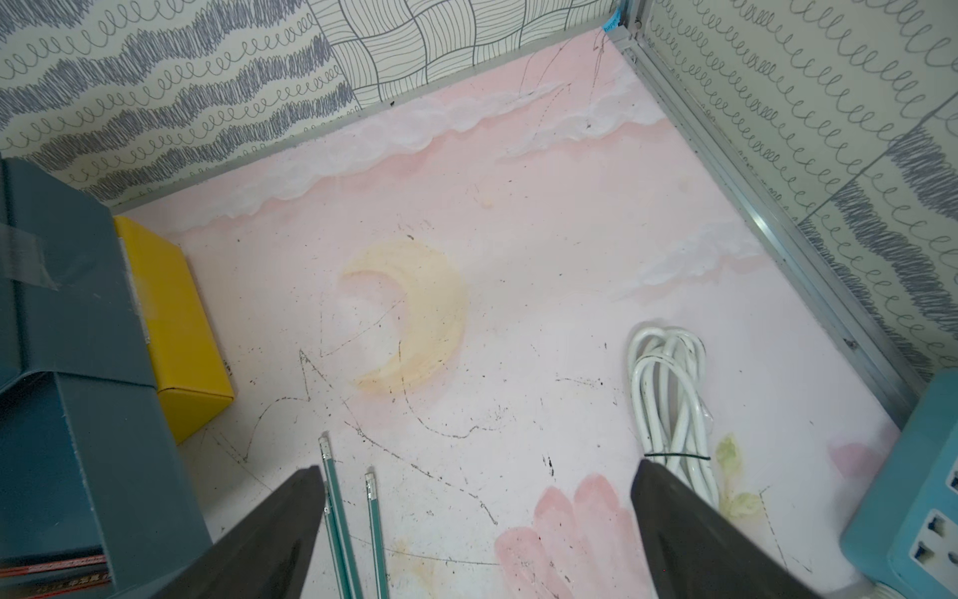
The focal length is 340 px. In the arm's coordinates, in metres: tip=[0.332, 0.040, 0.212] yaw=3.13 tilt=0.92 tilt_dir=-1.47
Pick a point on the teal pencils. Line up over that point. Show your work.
Teal pencils: pixel (375, 528)
Going straight down, the gripper lands at: (511, 472)
Offset right in the image ≈ -0.109 m
Offset up in the image ≈ -0.038 m
Image right, in the arm's axes = (cos(yaw), sin(yaw)) = (cos(3.13), sin(3.13)) = (-1.000, 0.012)
Image up, in the arm's axes = (-sin(yaw), cos(yaw)) = (-0.012, -1.000)
Move = offset right * image right + offset up * image up = -0.109 * (-1.000, 0.012) + (-0.038) * (-0.012, -1.000) = (0.109, 0.037) m
Goal = tip + move = (0.332, 0.040) + (0.109, 0.037) = (0.441, 0.077) m
Distance to move = sqrt(0.109^2 + 0.037^2) = 0.115 m
Lined up already (within 0.02 m)? 0.115 >= 0.02, so no
